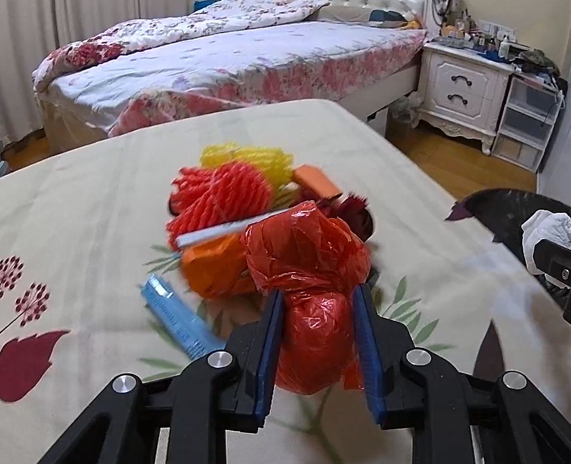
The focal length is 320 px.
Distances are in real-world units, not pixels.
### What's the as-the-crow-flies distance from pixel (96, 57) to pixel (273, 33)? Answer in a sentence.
A string stretched from pixel (96, 57) to pixel (273, 33) would measure 791 mm.

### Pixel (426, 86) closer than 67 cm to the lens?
Nope

